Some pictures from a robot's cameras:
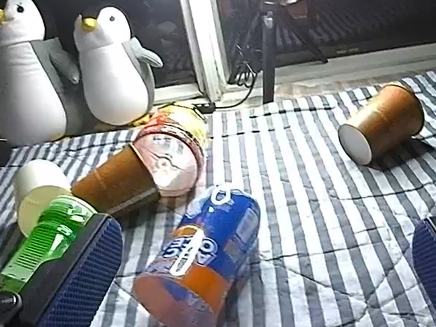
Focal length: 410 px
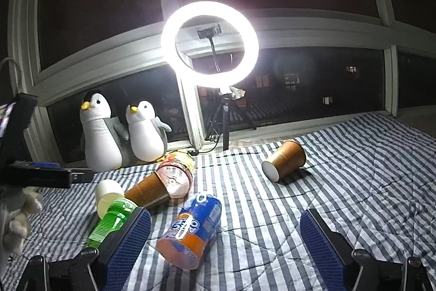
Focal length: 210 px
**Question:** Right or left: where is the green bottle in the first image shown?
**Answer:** Left.

